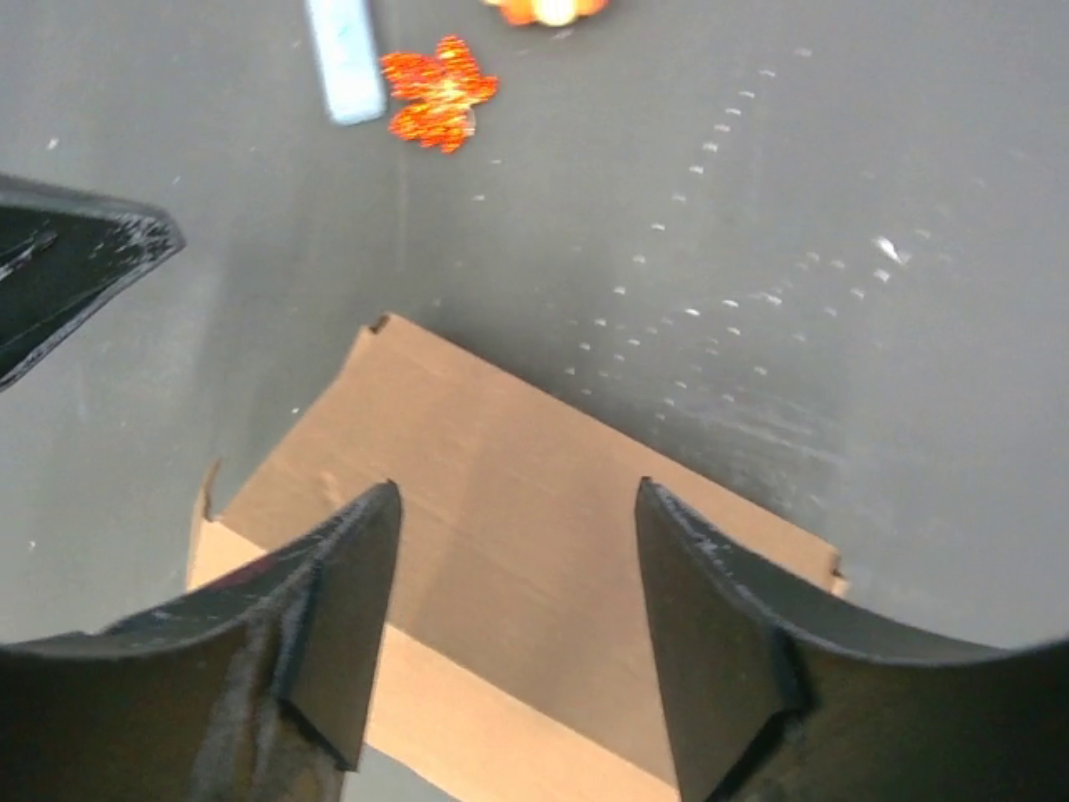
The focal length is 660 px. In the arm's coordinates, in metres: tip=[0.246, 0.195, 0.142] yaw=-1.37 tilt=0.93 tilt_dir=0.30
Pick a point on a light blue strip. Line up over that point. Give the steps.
Light blue strip: pixel (346, 54)
Where the gripper would land: (543, 479)
Error right in the image ~ -0.088 m
Error up in the image ~ 0.171 m
Image right, in the arm's axes = (cos(yaw), sin(yaw)) = (cos(-1.37), sin(-1.37)) = (0.199, -0.980)
Image up, in the arm's axes = (-sin(yaw), cos(yaw)) = (0.980, 0.199)
Move = error right * image right + error up * image up = -0.088 * (0.199, -0.980) + 0.171 * (0.980, 0.199) = (0.150, 0.120) m
Target = tip + move = (0.246, 0.195) + (0.150, 0.120) = (0.396, 0.315) m
Distance to move = sqrt(0.150**2 + 0.120**2) = 0.192 m
Lined up before moving (within 0.02 m)? 0.192 >= 0.02, so no
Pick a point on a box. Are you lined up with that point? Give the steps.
Box: pixel (518, 694)
Where the gripper would land: (543, 479)
Error right in the image ~ -0.003 m
Error up in the image ~ -0.056 m
Image right, in the arm's axes = (cos(yaw), sin(yaw)) = (cos(-1.37), sin(-1.37)) = (0.199, -0.980)
Image up, in the arm's axes = (-sin(yaw), cos(yaw)) = (0.980, 0.199)
Move = error right * image right + error up * image up = -0.003 * (0.199, -0.980) + (-0.056) * (0.980, 0.199) = (-0.055, -0.008) m
Target = tip + move = (0.246, 0.195) + (-0.055, -0.008) = (0.191, 0.187) m
Distance to move = sqrt((-0.055)**2 + (-0.008)**2) = 0.056 m
Lined up (within 0.02 m)? 0.056 >= 0.02, so no
